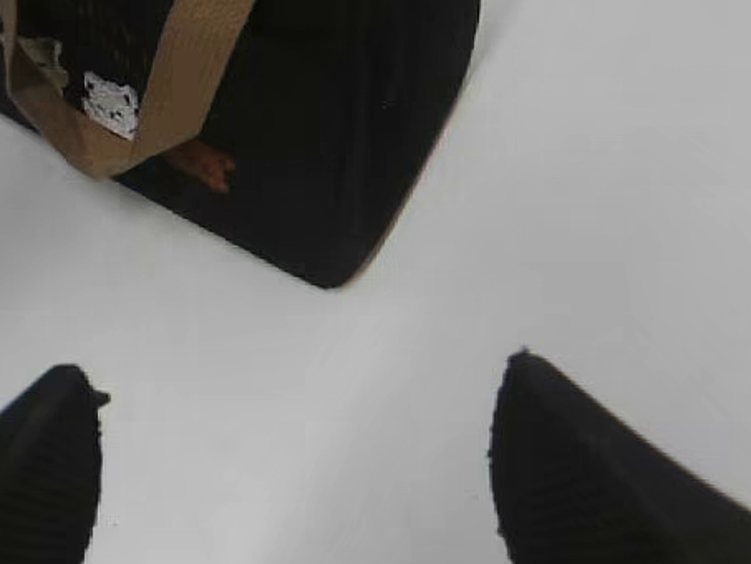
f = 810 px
> What side-to-side motion aligns the claw with the bag @ x=221, y=58? Roughly is fine. Use a full sentence.
The lateral offset of the bag @ x=221, y=58 from the gripper fingertips is 1 inch to the left.
> tcp to the bag @ x=221, y=58 along the approach axis, how far
Roughly is fine. Use a full sentence.
The along-axis distance from the fingertips to the bag @ x=221, y=58 works out to 8 inches.
